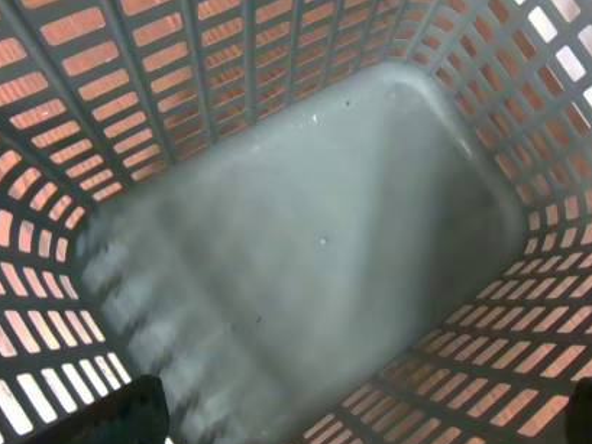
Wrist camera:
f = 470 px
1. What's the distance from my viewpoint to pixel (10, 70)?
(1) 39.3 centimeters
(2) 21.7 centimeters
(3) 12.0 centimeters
2
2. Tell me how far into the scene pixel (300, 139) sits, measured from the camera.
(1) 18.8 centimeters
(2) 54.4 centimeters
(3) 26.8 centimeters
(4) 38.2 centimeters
4
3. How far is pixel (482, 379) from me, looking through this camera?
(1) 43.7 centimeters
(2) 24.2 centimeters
2
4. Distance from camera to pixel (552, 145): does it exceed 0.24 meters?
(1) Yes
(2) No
1
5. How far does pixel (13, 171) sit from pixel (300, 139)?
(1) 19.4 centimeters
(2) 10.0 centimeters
1
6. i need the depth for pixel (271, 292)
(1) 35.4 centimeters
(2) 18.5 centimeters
1
